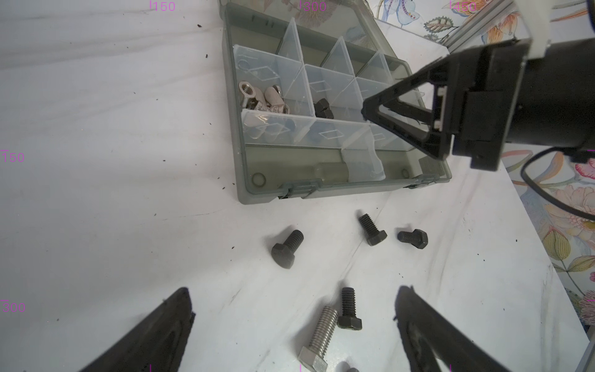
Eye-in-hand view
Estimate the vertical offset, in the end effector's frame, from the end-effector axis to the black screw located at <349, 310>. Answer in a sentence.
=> You need 111 millimeters down.
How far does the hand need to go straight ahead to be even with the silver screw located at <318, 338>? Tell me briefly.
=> Around 45 millimeters forward.
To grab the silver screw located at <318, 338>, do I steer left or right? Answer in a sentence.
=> Pretty sure it's right.
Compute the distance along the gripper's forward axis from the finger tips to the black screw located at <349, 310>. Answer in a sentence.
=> The black screw located at <349, 310> is 67 millimeters ahead.
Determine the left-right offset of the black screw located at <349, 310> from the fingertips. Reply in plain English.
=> 56 millimeters right to line up with the black screw located at <349, 310>.
